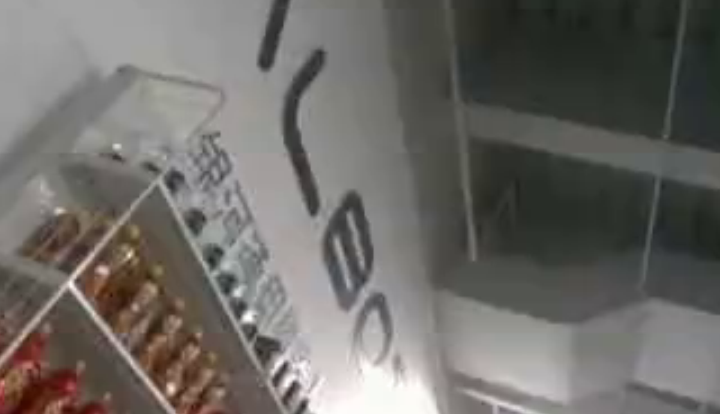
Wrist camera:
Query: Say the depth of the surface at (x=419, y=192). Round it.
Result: about 4.3 meters
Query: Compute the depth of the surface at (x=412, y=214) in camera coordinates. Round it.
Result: about 4.2 meters
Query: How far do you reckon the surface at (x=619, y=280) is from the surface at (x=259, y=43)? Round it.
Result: about 2.9 meters
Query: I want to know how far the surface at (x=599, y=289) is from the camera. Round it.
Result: about 4.6 meters
